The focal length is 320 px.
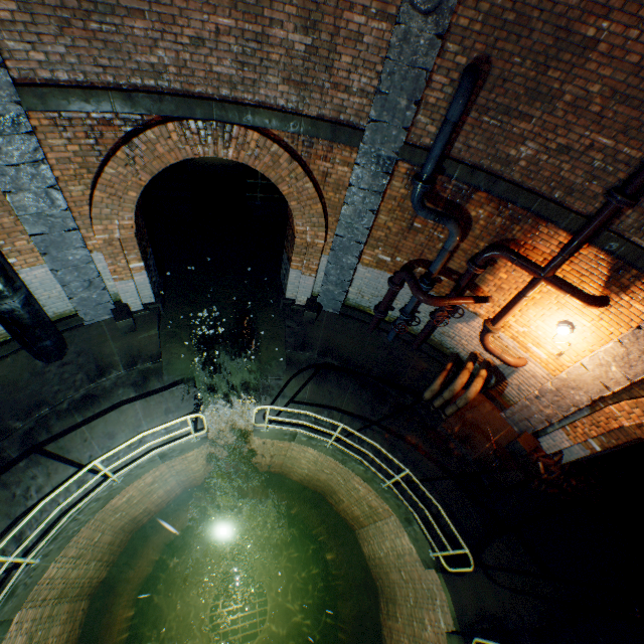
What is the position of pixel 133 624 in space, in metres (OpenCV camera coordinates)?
(-7.01, 11.24, 11.97)

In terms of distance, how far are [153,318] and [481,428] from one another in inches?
329

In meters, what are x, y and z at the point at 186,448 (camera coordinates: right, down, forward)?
(-2.86, 2.67, 6.80)

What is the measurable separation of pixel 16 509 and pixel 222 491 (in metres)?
8.15

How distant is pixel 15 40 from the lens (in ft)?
12.6

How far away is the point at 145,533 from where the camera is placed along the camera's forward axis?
10281 millimetres

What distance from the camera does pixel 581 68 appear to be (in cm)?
420

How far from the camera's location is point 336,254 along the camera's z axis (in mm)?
7289

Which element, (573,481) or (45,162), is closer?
(45,162)

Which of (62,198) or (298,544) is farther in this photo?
(298,544)

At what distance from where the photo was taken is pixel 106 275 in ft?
22.1

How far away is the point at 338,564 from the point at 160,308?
1217 cm

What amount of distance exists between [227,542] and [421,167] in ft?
54.5

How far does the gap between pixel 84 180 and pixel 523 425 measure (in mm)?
9979

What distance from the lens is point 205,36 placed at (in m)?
4.42

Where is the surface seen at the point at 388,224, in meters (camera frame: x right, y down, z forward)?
(1.39, -2.02, 6.71)

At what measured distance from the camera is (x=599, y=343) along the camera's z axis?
5.80 m

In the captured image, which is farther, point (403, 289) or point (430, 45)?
point (403, 289)

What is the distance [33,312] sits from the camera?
5.75 meters

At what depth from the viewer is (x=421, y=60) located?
4508 mm

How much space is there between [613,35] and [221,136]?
5.40 metres

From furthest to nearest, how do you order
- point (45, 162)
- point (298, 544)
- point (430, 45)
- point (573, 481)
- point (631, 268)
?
1. point (298, 544)
2. point (573, 481)
3. point (631, 268)
4. point (45, 162)
5. point (430, 45)

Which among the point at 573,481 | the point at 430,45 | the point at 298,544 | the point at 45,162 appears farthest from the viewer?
the point at 298,544
